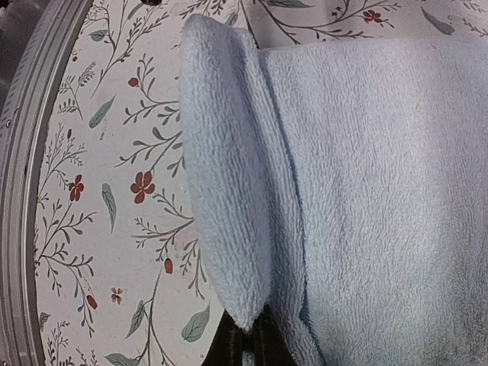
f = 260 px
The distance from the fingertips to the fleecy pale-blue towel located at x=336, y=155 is 2.9in.
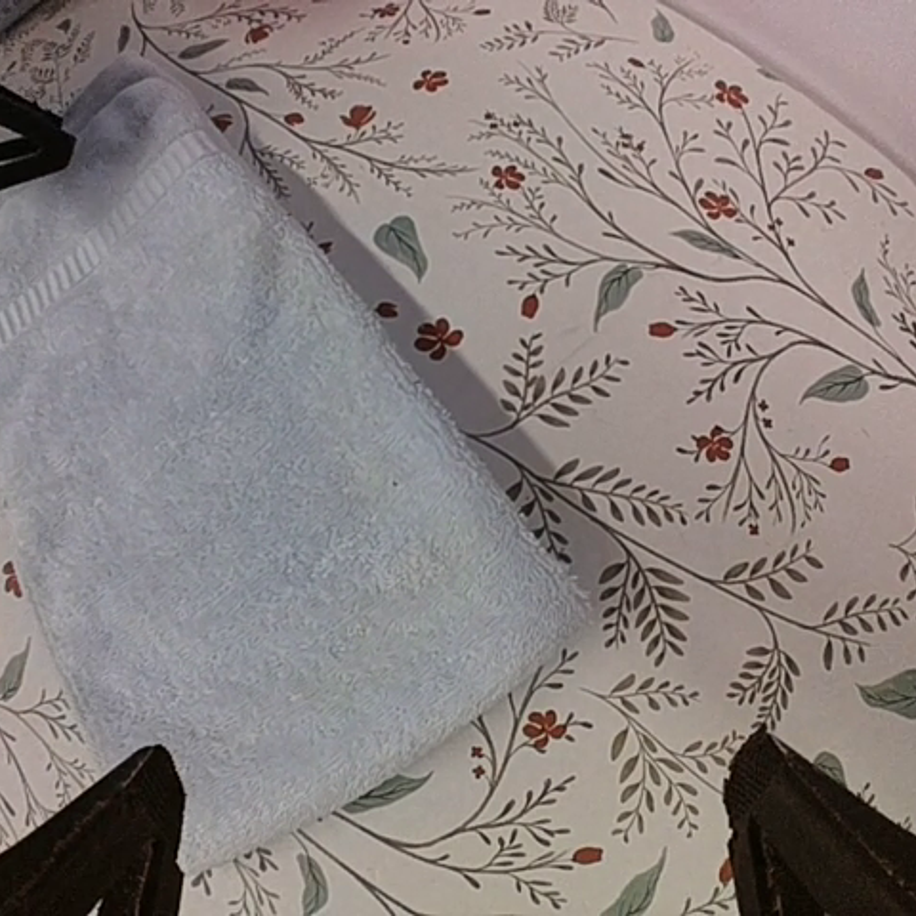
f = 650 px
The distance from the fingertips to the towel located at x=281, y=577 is 5.5in.
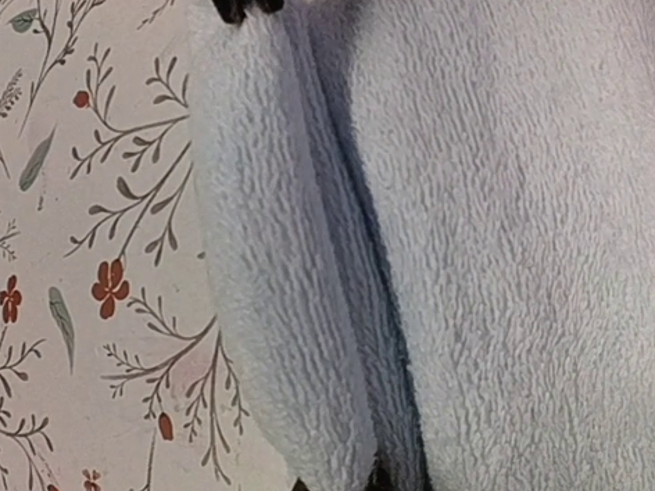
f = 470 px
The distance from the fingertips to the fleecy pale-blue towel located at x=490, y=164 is 3.0in.
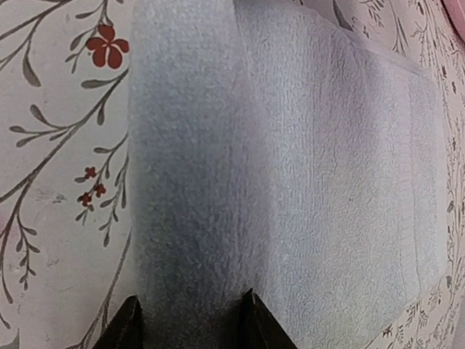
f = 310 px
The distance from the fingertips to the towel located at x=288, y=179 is 2.6in.
